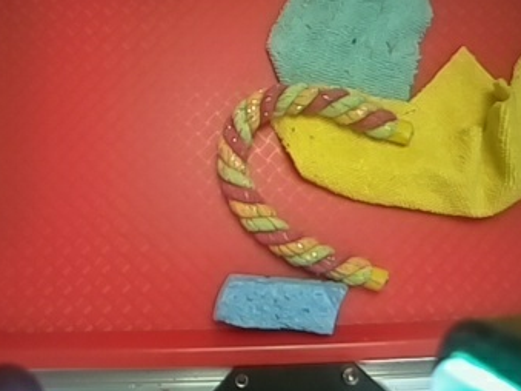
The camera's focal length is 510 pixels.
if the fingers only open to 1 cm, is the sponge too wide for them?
yes
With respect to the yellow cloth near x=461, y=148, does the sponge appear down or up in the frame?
down
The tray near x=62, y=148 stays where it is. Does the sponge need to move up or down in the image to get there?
up
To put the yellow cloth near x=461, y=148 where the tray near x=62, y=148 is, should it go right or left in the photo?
left
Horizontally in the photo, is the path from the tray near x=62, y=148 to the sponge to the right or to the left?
right
